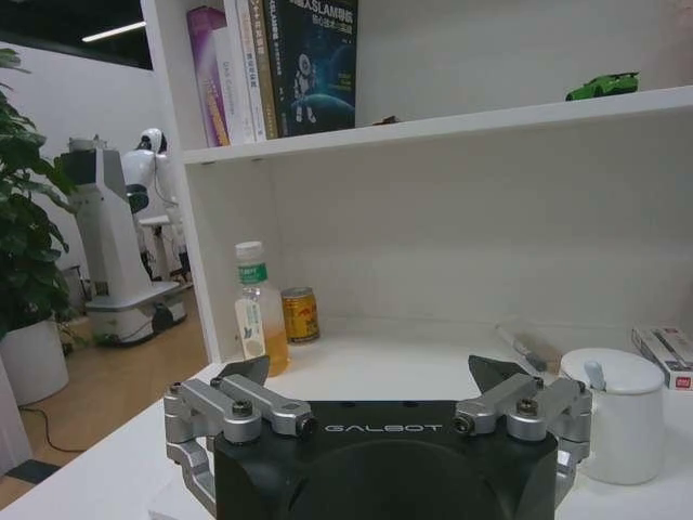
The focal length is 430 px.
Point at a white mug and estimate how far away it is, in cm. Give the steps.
Position in the image: (626, 443)
Edge pixels: (611, 350), (614, 484)
Size in the image = √((614 − 611)² + (484 − 350)²) = 134 px
True size ≈ 12.1 cm
Distance from the camera = focal length × true size / size in the image = 430 × 12.1 / 134 = 38.8 cm
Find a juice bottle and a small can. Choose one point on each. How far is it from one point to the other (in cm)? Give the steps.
Juice bottle: at (258, 303), depth ≈ 61.7 cm
Small can: at (299, 302), depth ≈ 73.3 cm
Gap in the image plane ≈ 4.7 cm
Depth gap = 73.3 − 61.7 = 11.6 cm
Distance = √(gap in the image plane² + depth gap²) = √(4.7² + 11.6²) = 12.5 cm
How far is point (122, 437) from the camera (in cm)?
53.3
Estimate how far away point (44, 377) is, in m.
2.21
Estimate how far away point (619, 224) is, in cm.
64.2
